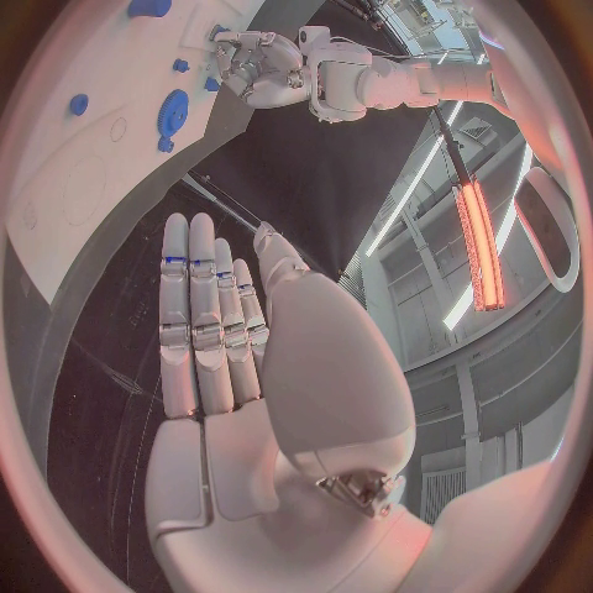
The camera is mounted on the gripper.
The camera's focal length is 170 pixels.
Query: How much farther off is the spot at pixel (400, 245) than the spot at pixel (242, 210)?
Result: around 1.55 m
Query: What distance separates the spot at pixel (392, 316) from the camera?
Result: around 2.24 m
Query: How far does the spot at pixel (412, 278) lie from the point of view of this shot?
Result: around 2.28 m
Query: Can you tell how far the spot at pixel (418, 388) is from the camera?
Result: around 1.56 m
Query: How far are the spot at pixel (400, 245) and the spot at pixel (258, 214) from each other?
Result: around 2.71 m
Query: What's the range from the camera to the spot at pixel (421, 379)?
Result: around 1.51 m
